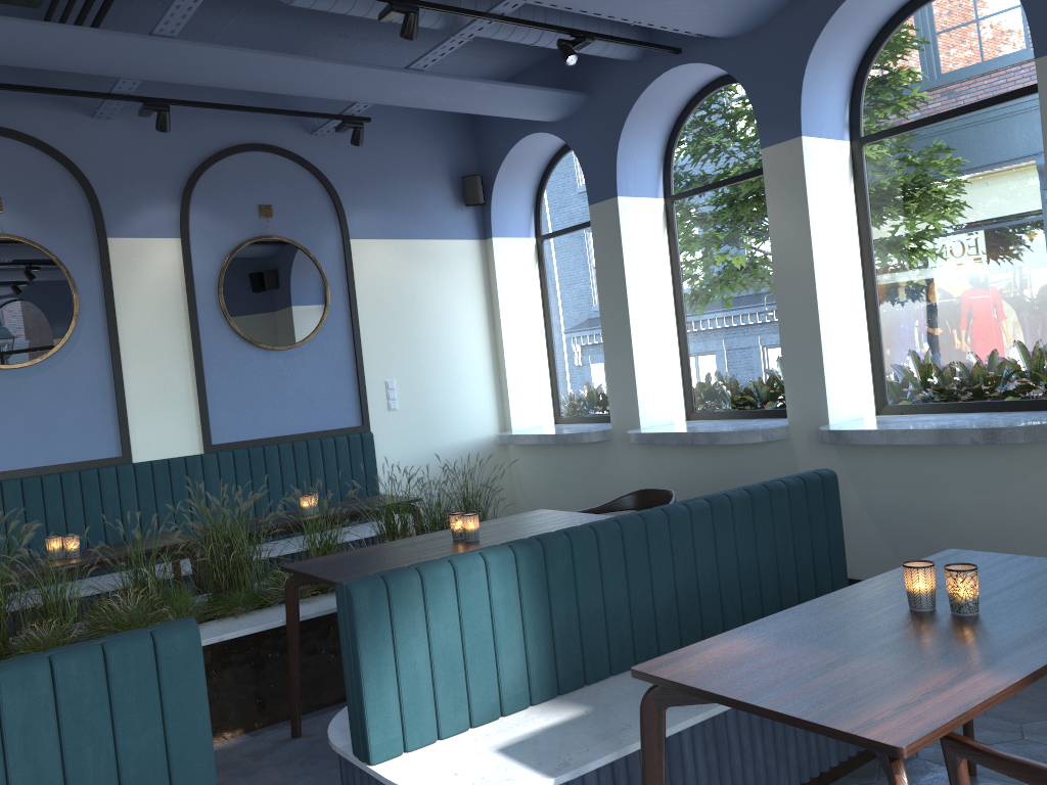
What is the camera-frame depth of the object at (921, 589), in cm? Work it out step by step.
Opposite edges: (919, 560), (922, 612)
Real size across the view ≈ 13.6 cm
Apparent size = sqrt((922 - 919)^2 + (612 - 560)^2) = 52 px
Focal length ≈ 910 px
Distance from the camera = focal length * real size / apparent size = 910 * 13.6 / 52 = 238.0 cm
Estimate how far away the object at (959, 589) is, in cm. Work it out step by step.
Opposite edges: (960, 563), (965, 616)
Real size across the view ≈ 13.6 cm
Apparent size = sqrt((965 - 960)^2 + (616 - 563)^2) = 53 px
Distance from the camera = focal length * real size / apparent size = 910 * 13.6 / 53 = 233.5 cm
